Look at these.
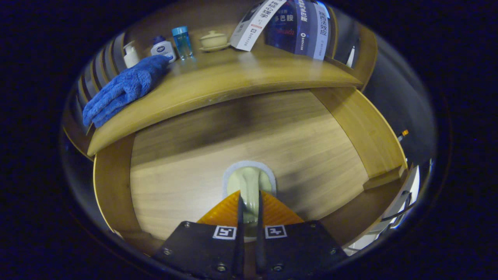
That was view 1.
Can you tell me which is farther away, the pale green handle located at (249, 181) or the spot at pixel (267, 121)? the spot at pixel (267, 121)
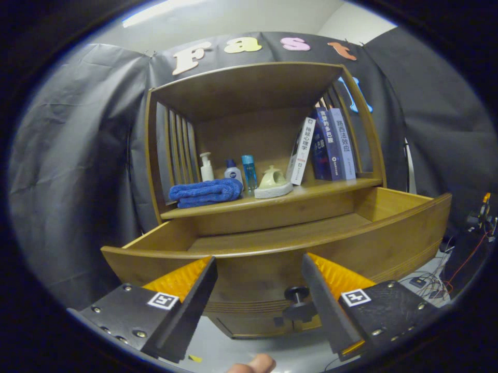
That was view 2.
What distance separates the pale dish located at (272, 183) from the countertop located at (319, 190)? That's roughly 10.2cm.
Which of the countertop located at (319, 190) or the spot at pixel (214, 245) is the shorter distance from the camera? The countertop located at (319, 190) is nearer.
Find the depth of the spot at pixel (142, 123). Roughly 71.5cm from the viewpoint.
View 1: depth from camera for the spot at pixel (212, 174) I'd say 18.5cm.
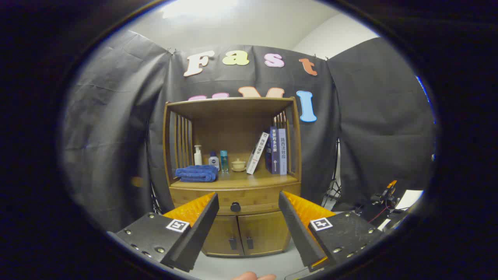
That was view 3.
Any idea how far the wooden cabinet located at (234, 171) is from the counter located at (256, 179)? It comes to 21.6cm.
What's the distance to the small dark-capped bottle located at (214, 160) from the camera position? 72.2cm from the camera.
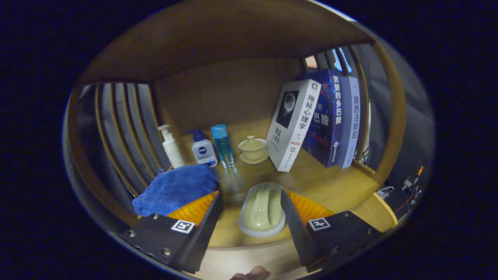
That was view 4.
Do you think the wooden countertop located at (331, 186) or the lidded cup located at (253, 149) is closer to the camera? Pretty sure it's the wooden countertop.
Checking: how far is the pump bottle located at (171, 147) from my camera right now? Roughly 31.4cm from the viewpoint.
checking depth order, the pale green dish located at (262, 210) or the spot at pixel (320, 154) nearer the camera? The pale green dish located at (262, 210) is closer to the camera.
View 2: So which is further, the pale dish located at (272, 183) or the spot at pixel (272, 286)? It would be the pale dish located at (272, 183).
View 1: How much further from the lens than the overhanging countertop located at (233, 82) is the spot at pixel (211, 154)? Around 7.3cm deeper.
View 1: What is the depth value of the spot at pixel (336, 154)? It's roughly 20.1cm from the lens.
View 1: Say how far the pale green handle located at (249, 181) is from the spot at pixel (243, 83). That's roughly 12.8cm.
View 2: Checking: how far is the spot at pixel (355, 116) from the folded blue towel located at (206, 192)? I'd say 84.0cm.
